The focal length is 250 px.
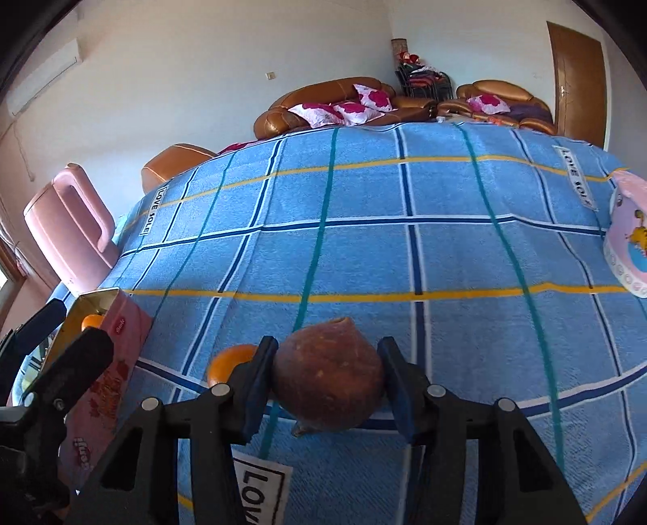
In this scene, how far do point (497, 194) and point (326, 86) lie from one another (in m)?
2.860

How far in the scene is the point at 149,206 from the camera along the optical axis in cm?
34.5

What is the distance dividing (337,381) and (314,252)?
131 mm

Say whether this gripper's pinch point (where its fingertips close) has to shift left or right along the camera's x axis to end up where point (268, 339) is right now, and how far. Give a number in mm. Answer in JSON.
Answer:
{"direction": "left", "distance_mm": 28}

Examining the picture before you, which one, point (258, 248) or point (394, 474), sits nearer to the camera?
point (394, 474)

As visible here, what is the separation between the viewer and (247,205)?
264 mm

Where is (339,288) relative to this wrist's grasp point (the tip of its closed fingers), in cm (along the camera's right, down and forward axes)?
(0.8, -2.9, 4.4)

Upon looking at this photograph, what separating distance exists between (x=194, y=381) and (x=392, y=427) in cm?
13.0

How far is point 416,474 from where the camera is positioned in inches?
3.24

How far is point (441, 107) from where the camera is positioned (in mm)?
2299

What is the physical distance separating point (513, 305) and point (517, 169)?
165 mm

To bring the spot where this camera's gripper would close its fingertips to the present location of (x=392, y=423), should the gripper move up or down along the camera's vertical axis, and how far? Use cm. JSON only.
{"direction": "down", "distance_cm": 3.5}

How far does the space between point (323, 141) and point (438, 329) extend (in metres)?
0.249

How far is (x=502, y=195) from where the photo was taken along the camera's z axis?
188 millimetres

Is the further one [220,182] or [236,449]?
[220,182]

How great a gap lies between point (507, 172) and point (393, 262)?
0.168 meters

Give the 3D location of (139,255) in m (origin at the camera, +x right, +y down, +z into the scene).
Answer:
(-0.282, -0.035, 0.296)

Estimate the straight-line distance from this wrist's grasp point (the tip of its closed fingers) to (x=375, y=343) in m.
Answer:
0.028

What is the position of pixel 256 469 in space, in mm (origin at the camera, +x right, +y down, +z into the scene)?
(-37, 101, 98)

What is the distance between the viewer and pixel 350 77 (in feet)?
7.654

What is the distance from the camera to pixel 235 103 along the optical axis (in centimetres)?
185.9

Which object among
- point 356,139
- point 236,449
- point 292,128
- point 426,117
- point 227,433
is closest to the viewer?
point 227,433

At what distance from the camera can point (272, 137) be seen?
1.998m

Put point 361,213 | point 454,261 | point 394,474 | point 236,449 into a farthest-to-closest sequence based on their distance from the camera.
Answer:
1. point 361,213
2. point 454,261
3. point 236,449
4. point 394,474

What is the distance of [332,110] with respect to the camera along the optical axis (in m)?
1.901

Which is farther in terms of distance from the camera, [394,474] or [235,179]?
[235,179]

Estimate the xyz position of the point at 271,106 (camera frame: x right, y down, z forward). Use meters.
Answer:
(-0.564, -1.777, 2.071)
